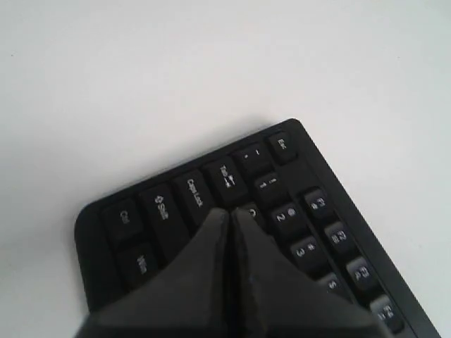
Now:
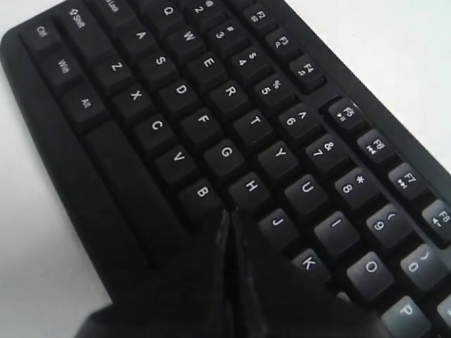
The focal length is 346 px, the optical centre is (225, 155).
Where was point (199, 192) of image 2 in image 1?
out of view
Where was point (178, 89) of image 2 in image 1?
hidden
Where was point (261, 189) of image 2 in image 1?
out of view
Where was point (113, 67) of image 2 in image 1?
hidden
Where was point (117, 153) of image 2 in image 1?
out of view
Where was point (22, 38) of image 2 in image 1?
[102, 219]
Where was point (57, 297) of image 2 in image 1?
out of view
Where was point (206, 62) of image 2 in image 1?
hidden
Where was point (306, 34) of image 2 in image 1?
[385, 263]
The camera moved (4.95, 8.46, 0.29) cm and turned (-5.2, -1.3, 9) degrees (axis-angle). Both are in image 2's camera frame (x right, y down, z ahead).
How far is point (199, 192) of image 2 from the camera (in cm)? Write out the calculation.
Same point in image 1: out of view, so can't triangulate
Estimated depth ≈ 14.6 cm
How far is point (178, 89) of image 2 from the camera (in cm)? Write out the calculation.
Same point in image 1: hidden, so can't triangulate
Estimated depth ≈ 16.3 cm
